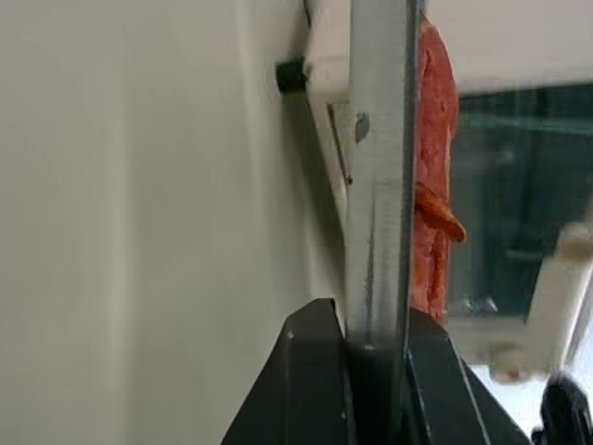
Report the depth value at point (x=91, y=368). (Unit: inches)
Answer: ~4.8in.
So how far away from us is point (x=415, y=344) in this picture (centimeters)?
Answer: ~7.3cm.
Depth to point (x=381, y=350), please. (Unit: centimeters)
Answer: ~6.7cm.
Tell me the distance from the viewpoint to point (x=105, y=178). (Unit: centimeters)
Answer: ~13.4cm.
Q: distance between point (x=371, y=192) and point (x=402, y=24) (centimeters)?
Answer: ~1.8cm.
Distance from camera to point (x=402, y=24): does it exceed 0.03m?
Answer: Yes.
